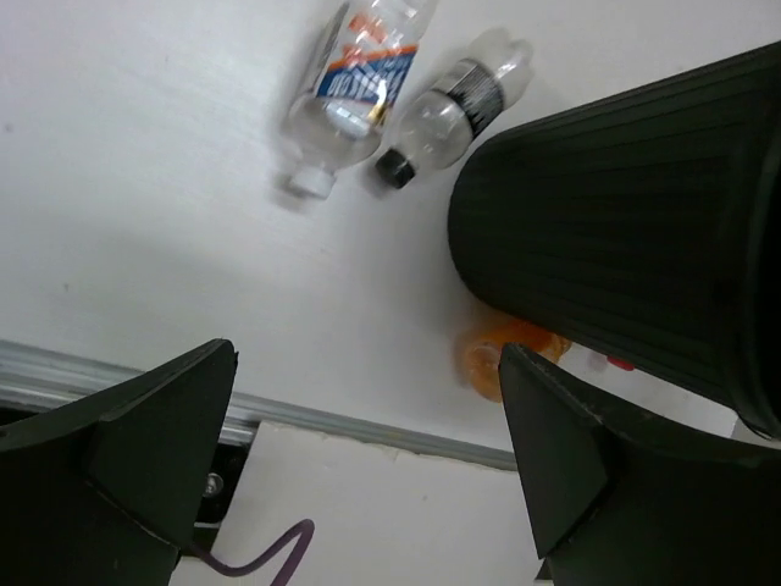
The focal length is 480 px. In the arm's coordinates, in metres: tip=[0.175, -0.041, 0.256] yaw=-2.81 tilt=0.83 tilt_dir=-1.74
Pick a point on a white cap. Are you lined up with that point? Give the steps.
White cap: pixel (310, 180)
Spot straight below the gripper: (227, 267)
Gap right in the image: about 0.054 m
Gap up in the image: about 0.065 m
Image right, in the arm's axes = (cos(yaw), sin(yaw)) = (cos(-2.81), sin(-2.81)) = (-0.946, -0.326)
Image up, in the arm's axes = (-sin(yaw), cos(yaw)) = (0.326, -0.946)
Move = gap right * image right + gap up * image up = 0.054 * (-0.946, -0.326) + 0.065 * (0.326, -0.946) = (-0.030, -0.079) m
Goal = tip + move = (0.175, -0.041) + (-0.030, -0.079) = (0.145, -0.120) m
Distance to move = sqrt((-0.030)^2 + (-0.079)^2) = 0.085 m
Lined up (within 0.02 m)? 0.085 >= 0.02, so no
